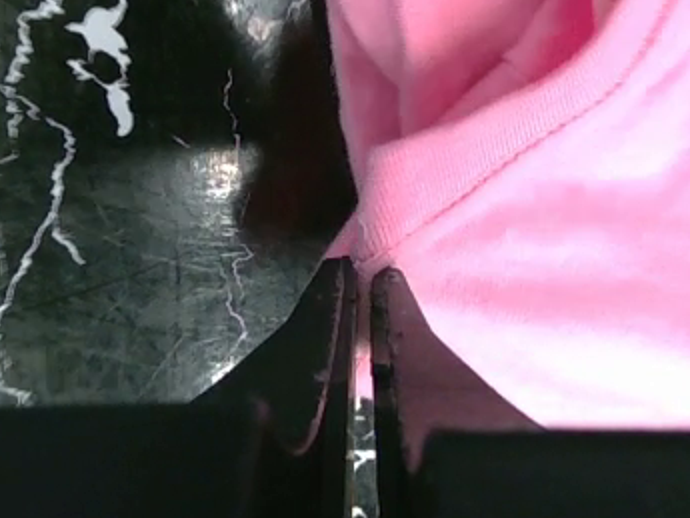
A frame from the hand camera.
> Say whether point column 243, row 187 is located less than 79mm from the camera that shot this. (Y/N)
N
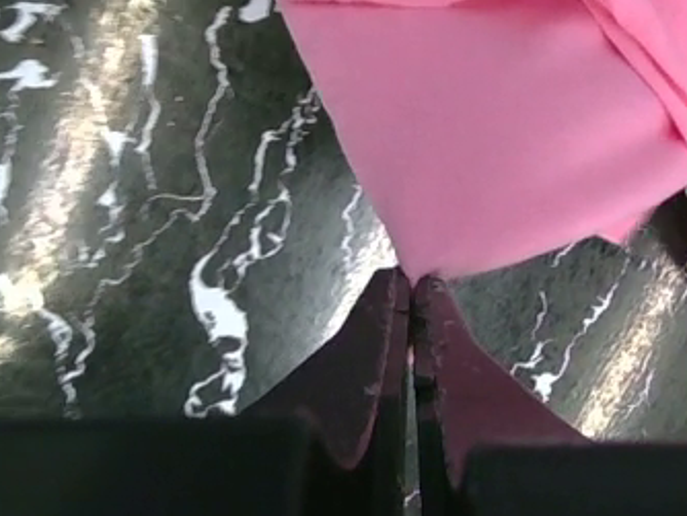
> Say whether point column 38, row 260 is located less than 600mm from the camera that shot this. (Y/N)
Y
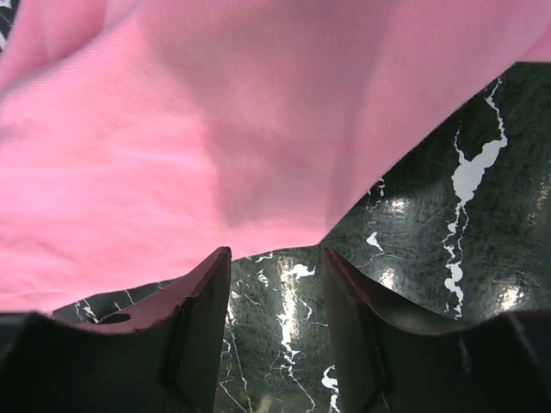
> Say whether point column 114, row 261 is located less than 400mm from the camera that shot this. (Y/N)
Y
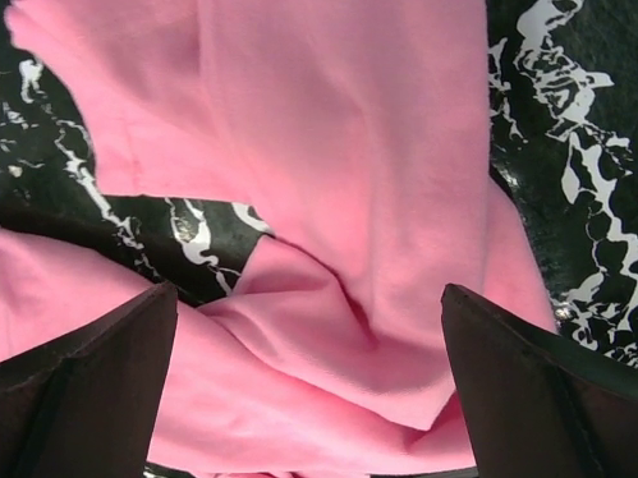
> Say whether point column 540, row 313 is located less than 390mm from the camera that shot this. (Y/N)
Y
